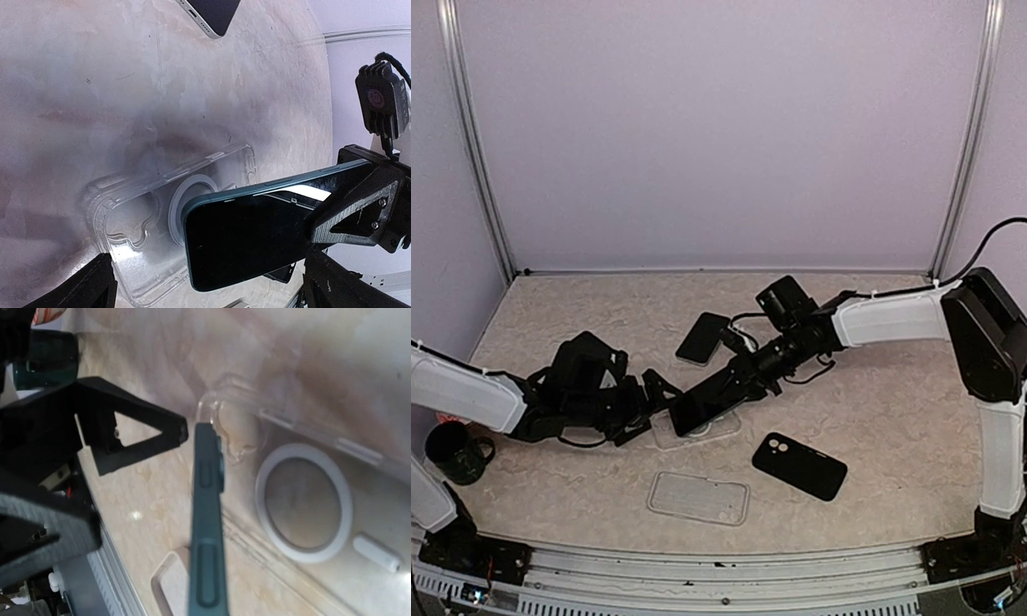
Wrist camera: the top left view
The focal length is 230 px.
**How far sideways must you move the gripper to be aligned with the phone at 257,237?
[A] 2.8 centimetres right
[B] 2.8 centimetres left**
A

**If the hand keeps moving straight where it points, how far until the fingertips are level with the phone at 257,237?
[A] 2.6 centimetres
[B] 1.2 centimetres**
A

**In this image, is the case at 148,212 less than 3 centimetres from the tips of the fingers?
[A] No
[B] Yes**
A

